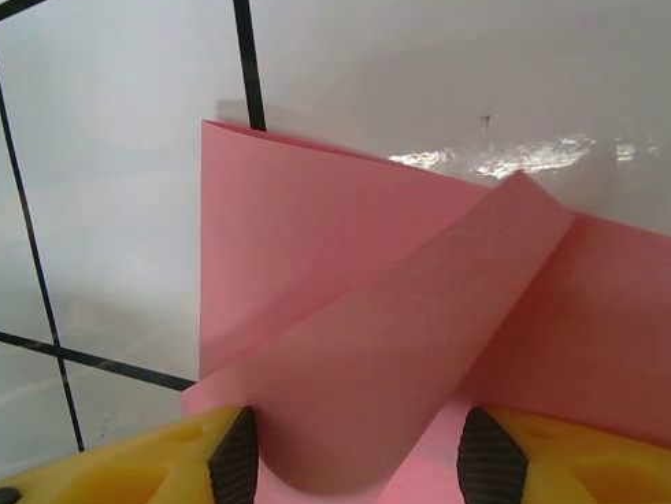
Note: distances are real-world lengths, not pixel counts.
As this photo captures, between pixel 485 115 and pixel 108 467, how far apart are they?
70 mm

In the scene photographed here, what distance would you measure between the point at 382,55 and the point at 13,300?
0.161 metres

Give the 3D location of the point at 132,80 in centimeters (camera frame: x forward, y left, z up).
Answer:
(12.1, 4.6, 3.9)

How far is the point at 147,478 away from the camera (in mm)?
72

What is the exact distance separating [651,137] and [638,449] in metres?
0.041

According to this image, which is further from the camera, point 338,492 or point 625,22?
point 338,492

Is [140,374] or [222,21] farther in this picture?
[140,374]

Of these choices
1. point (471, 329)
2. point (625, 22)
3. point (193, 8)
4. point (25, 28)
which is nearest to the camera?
point (625, 22)

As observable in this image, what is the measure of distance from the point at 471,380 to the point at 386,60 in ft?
0.177

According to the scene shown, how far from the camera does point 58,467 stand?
7.2cm

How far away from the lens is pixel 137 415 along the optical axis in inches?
6.14

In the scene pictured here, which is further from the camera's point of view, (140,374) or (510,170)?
(140,374)

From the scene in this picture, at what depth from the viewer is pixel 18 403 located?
0.670ft

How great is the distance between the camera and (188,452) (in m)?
0.074

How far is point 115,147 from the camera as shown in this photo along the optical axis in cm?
13.1

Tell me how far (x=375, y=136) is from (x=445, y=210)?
0.056 feet

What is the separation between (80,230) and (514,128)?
12.1 cm

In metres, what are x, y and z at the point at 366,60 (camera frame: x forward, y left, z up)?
(0.086, -0.005, 0.031)

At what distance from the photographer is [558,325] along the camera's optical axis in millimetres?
79

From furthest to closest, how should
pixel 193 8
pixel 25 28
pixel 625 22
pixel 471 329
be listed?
pixel 25 28
pixel 193 8
pixel 471 329
pixel 625 22

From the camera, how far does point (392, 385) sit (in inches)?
3.76

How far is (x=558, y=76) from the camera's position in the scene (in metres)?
0.070

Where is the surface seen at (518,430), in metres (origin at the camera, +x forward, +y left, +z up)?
(0.077, -0.026, -0.025)
